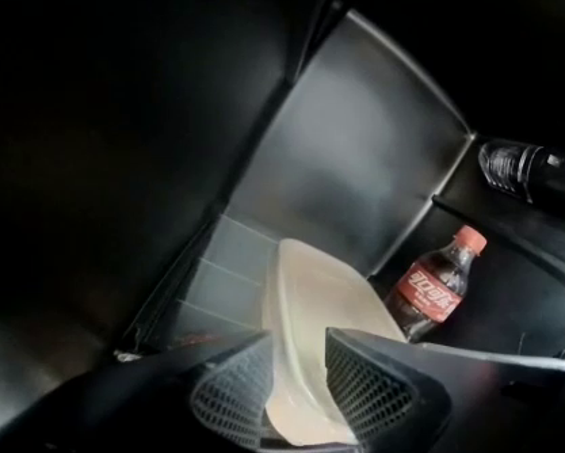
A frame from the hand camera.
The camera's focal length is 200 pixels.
How much distance separates the camera from point x=427, y=90?
=> 241 millimeters
Is point x=342, y=137 or point x=459, y=319 the nearer one?
=> point x=459, y=319
How far back from the lens is point x=381, y=88?
=> 245 millimeters
